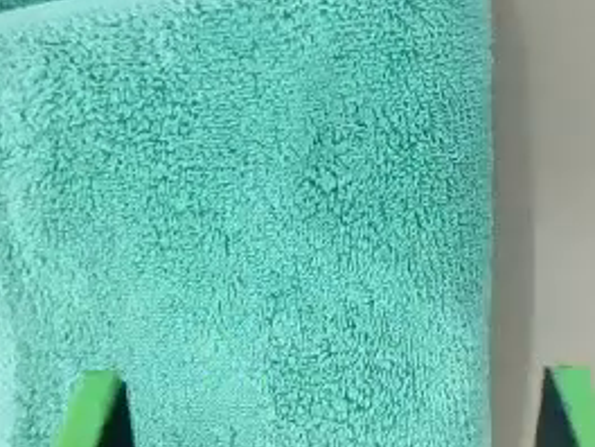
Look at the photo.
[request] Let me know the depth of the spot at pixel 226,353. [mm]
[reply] Its depth is about 219 mm.
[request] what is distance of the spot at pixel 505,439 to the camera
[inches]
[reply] Approximately 8.9 in.
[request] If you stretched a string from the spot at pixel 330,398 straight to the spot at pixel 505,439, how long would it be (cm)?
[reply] Straight line: 5.6 cm.
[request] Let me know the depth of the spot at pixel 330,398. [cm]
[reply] Approximately 21.1 cm.
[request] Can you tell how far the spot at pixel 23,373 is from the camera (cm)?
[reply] Looks like 24.1 cm.
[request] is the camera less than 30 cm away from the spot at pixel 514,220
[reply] Yes.
